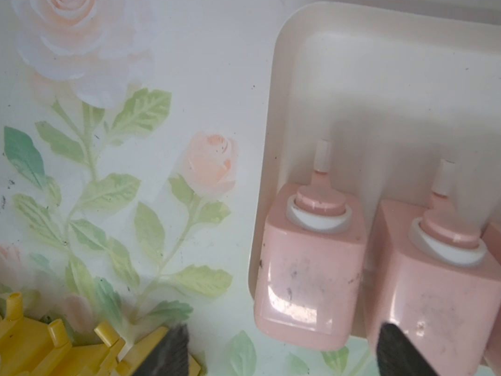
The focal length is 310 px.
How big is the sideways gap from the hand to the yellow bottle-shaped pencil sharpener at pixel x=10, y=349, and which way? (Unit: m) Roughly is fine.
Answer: 0.23 meters left
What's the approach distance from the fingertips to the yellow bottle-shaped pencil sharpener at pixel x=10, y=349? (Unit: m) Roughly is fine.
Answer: 0.10 meters
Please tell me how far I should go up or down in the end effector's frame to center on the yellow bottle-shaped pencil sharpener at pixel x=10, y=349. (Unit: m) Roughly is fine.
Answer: 0.16 meters down
